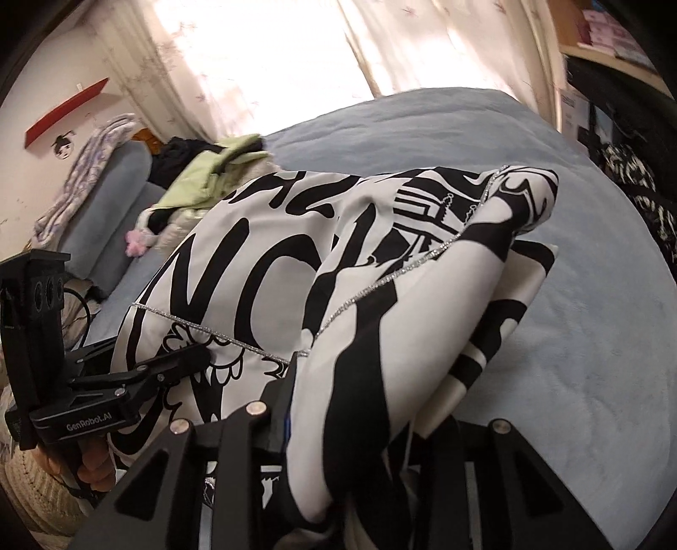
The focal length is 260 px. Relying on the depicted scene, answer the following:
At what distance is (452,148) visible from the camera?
0.44m

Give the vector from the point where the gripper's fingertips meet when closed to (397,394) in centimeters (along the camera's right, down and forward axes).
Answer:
(1.1, -1.5, -7.8)

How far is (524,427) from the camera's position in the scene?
5.63 inches

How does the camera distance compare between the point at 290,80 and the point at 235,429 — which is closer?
the point at 235,429

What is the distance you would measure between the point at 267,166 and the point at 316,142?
0.25m

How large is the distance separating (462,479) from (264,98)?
145.3 cm

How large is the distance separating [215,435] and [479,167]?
0.50 metres

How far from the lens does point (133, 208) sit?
0.81m

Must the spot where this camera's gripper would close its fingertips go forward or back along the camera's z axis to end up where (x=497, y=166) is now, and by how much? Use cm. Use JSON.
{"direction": "forward", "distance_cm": 22.9}

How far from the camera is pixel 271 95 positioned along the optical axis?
98.0 cm

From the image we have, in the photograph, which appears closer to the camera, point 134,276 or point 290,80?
point 134,276

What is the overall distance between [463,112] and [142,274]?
1.11 meters

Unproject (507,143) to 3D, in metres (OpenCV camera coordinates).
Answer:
(0.350, -0.313, 0.391)

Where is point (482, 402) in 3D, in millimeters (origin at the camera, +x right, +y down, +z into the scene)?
(117, 89, 175)

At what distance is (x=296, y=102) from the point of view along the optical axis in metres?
1.00

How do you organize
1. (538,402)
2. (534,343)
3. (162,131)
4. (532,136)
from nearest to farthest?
(538,402)
(534,343)
(532,136)
(162,131)

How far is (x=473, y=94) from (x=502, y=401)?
0.96m

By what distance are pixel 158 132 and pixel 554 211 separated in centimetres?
192.8

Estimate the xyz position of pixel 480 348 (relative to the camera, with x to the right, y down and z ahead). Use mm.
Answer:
(41, 16, 67)

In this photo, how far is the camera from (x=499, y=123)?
45.0 cm

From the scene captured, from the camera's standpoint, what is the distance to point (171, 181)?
42.61 inches

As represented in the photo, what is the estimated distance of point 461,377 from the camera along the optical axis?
0.07 m

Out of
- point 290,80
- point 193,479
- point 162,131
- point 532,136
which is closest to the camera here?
point 193,479

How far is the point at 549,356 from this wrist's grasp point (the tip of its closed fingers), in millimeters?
185

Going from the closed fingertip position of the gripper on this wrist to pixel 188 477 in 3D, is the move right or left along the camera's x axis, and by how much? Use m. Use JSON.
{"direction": "left", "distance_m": 0.043}

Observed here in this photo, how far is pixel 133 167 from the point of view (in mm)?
701

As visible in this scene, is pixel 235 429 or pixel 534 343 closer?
pixel 235 429
